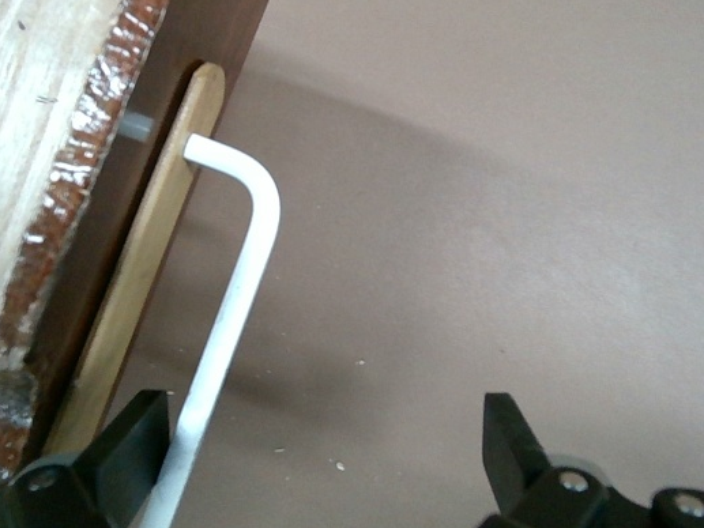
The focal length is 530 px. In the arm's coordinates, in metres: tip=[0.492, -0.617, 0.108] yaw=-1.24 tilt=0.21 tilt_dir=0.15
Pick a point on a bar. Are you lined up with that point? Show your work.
Bar: pixel (233, 298)
Spot straight below the gripper: (334, 364)
Error right in the picture ≈ -0.024 m
Error up in the picture ≈ 0.039 m
Picture right, in the arm's axes = (cos(yaw), sin(yaw)) = (cos(-1.24), sin(-1.24)) = (0.325, -0.946)
Picture up, in the arm's axes = (-sin(yaw), cos(yaw)) = (0.946, 0.325)
Move = error right * picture right + error up * picture up = -0.024 * (0.325, -0.946) + 0.039 * (0.946, 0.325) = (0.029, 0.035) m
New position = tip + move = (0.492, -0.617) + (0.029, 0.035) = (0.521, -0.582) m
Length of the move = sqrt(0.029^2 + 0.035^2) = 0.045 m
Lined up (within 0.02 m)? 0.045 >= 0.02, so no
